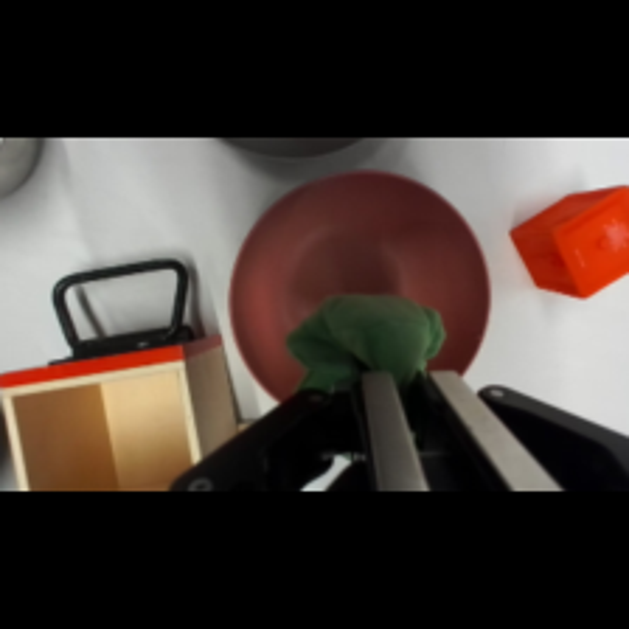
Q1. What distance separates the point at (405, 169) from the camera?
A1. 10.5 inches.

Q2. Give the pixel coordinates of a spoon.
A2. I don't see any spoon in this image.

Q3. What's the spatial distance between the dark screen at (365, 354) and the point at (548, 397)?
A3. I can't spot any dark screen.

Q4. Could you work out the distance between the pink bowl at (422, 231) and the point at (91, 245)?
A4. 10.2 inches.

